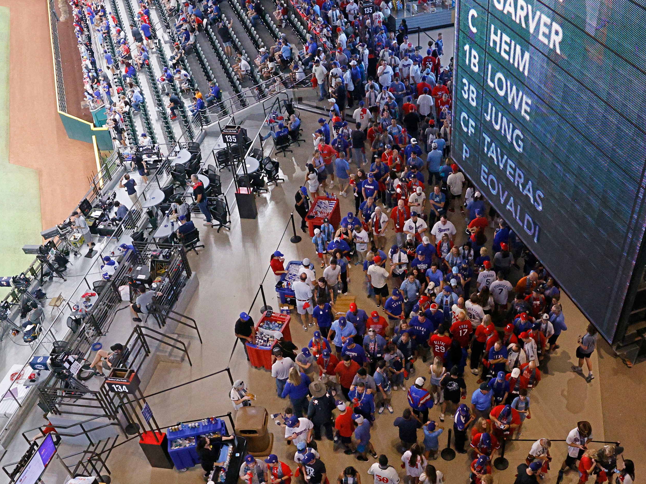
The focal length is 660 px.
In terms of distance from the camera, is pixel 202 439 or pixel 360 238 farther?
pixel 360 238

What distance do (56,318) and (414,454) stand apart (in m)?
11.5

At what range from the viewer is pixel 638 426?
11.0 meters

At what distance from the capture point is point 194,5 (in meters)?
32.6

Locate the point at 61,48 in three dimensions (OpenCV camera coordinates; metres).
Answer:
(-16.47, -12.18, 41.49)

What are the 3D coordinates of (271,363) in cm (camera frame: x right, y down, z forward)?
(-102, 238, 1294)

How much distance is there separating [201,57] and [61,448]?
842 inches

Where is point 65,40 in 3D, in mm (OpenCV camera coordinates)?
(-16534, -12937, 42368)

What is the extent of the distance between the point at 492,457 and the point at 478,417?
0.78 metres

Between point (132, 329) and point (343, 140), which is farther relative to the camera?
point (343, 140)

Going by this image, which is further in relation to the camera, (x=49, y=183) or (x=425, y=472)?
(x=49, y=183)

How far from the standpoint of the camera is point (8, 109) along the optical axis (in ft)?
127

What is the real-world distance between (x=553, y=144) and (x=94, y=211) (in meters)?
15.4

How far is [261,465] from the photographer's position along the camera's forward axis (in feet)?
33.5

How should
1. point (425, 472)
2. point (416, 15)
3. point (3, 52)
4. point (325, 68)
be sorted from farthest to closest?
point (3, 52)
point (416, 15)
point (325, 68)
point (425, 472)

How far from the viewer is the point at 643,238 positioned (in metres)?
7.81

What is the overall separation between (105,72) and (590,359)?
2999cm

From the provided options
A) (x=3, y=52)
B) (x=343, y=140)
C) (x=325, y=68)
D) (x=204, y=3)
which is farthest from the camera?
(x=3, y=52)

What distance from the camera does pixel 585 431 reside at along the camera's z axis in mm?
9698

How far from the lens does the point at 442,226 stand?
13640mm

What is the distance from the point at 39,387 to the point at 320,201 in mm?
7463

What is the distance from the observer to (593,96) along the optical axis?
25.9 feet

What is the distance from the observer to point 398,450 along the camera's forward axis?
36.4 feet
